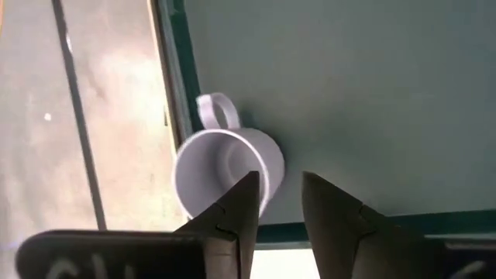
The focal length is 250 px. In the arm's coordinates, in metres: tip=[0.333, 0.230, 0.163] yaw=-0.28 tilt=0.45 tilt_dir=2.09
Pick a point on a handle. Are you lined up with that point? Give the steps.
Handle: pixel (215, 99)
Where the gripper would land: (311, 155)
Error right in the image ~ -0.071 m
Error up in the image ~ 0.051 m
Image right, in the arm's axes = (cos(yaw), sin(yaw)) = (cos(-0.28), sin(-0.28)) = (0.961, -0.276)
Image up, in the arm's axes = (-sin(yaw), cos(yaw)) = (0.276, 0.961)
Move = error right * image right + error up * image up = -0.071 * (0.961, -0.276) + 0.051 * (0.276, 0.961) = (-0.054, 0.069) m
Goal = tip + move = (0.333, 0.230) + (-0.054, 0.069) = (0.279, 0.299) m
Length of the move = sqrt((-0.054)**2 + 0.069**2) = 0.088 m
Lined up (within 0.02 m)? 0.088 >= 0.02, so no
